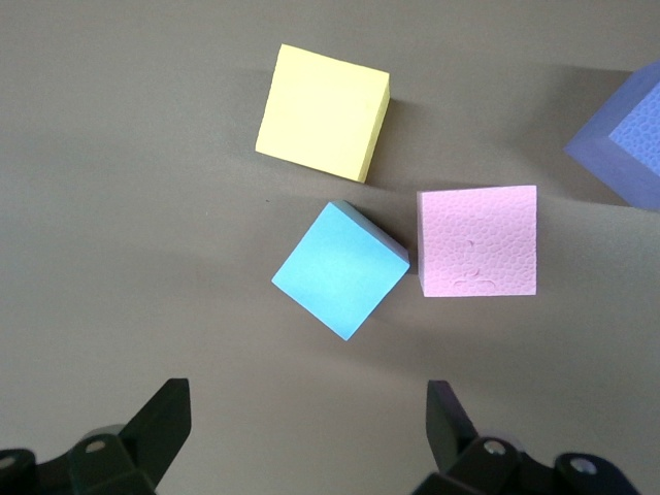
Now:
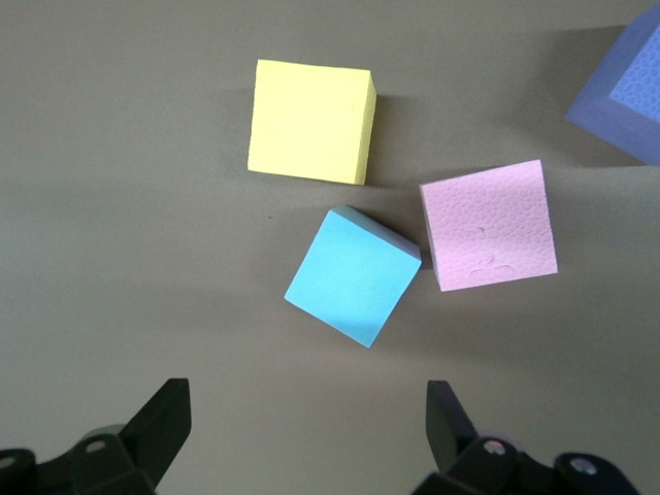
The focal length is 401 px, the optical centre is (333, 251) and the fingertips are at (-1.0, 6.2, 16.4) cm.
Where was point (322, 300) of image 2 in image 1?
[308, 288]
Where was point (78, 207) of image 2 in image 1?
[74, 160]
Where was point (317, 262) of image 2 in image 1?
[308, 251]
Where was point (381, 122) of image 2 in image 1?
[389, 125]
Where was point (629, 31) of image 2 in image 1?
[635, 78]
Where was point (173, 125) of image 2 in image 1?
[184, 94]
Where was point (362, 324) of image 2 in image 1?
[343, 317]
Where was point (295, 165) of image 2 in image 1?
[301, 153]
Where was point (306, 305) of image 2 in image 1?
[292, 291]
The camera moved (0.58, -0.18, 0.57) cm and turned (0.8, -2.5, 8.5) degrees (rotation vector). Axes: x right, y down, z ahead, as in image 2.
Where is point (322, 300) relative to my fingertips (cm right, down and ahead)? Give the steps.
Same point in image 1: (308, 288)
Lens distortion: small
Corrected for the turn = (308, 288) rotated by (-0.8, 2.5, -8.5) degrees = (332, 296)
Parallax in x = 332 − 322 = 10 px
Pixels from centre = 332 − 333 = -1 px
Depth = (focal length × move right − pixels from centre × move ahead) ÷ parallax = (401 × 0.58 − (-1) × 0.57) ÷ 10 = (232.58 − (-0.57)) ÷ 10 = 233.15 ÷ 10 = 23.3 cm
Right of the camera = (x − centre x) × depth ÷ focal length = (322 − 333) × 23.3 ÷ 401 = -0.6 cm
Down from the camera = (y − centre y) × depth ÷ focal length = (300 − 251) × 23.3 ÷ 401 = 2.8 cm
From the fingertips = (right, down, depth) − fingertips = (-0.6, 2.8, 23.3) − (-1.0, 6.2, 16.4) = (0.4, -3.4, 6.9) cm
Between the fingers? no
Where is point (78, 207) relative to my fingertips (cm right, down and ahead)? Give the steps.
Same point in image 1: (74, 160)
Lens distortion: small, but the shift is too small to rely on once the turn is undone
Estimated depth ≈ 31.4 cm
Right of the camera = (x − centre x) × depth ÷ focal length = (78 − 333) × 31.4 ÷ 401 = -20.0 cm
Down from the camera = (y − centre y) × depth ÷ focal length = (207 − 251) × 31.4 ÷ 401 = -3.4 cm
From the fingertips = (right, down, depth) − fingertips = (-20.0, -3.4, 31.4) − (-1.0, 6.2, 16.4) = (-19.0, -9.6, 15.0) cm
Between the fingers? no
